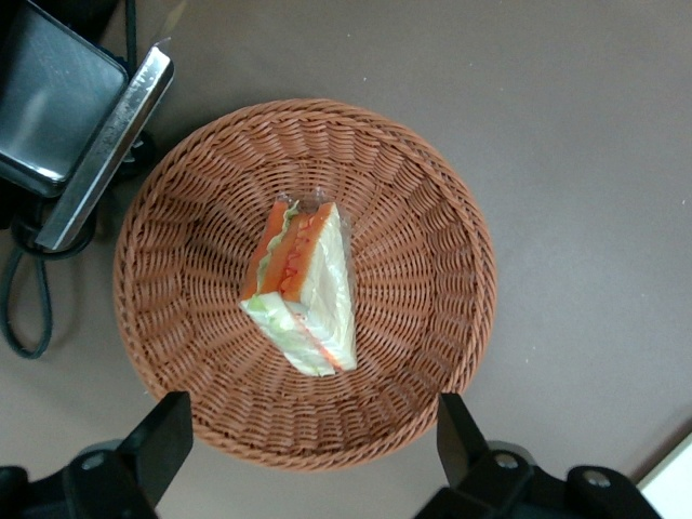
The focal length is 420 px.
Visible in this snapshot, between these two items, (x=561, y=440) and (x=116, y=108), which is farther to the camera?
(x=561, y=440)

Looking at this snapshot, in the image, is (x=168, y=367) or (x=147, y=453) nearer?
(x=147, y=453)

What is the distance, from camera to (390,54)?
0.341 metres

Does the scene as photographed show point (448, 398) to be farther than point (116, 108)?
No

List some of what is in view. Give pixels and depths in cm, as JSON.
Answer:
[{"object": "basket", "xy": [410, 216], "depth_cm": 35.0}, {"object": "sandwich", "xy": [304, 291], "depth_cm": 23.9}]

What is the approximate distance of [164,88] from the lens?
27.5 centimetres

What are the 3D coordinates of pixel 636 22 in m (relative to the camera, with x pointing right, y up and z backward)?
(0.234, 0.198, -0.341)

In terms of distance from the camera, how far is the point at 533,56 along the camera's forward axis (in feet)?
1.127

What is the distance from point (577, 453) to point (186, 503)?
1.277ft

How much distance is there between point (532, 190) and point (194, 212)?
28.7cm

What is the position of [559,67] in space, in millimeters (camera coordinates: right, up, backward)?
(175, 164, -345)

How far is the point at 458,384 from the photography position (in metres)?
0.331

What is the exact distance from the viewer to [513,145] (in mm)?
355

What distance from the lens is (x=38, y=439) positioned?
0.395 m

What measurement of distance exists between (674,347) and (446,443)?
0.379m

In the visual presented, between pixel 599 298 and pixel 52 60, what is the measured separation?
0.472 metres

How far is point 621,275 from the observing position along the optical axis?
0.378m

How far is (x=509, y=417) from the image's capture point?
15.82 inches
